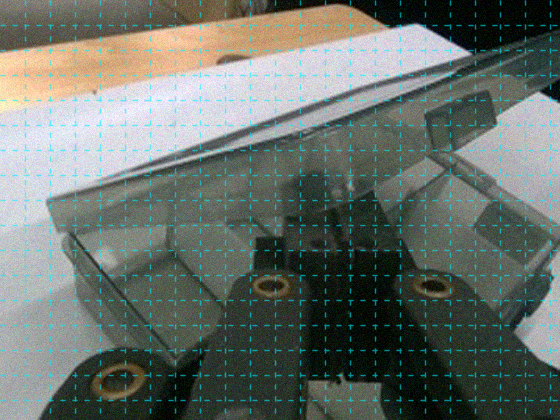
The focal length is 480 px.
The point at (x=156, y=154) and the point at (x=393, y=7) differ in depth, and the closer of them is the point at (x=156, y=154).
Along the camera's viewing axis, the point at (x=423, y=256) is 23 cm out.
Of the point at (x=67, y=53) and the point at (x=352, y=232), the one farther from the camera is the point at (x=67, y=53).
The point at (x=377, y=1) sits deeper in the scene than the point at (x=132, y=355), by 111 cm.
